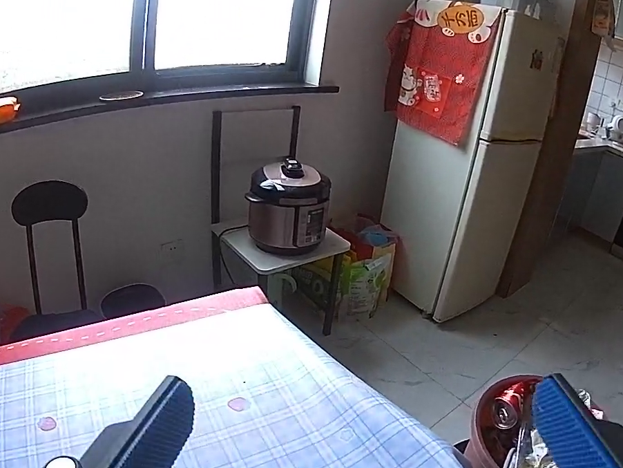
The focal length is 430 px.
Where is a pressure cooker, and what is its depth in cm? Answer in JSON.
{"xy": [289, 194], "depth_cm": 128.5}
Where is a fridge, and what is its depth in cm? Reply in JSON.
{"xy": [454, 204], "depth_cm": 165.3}
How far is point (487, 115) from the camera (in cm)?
143.5
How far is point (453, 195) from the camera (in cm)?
164.8
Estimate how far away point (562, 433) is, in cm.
9.3
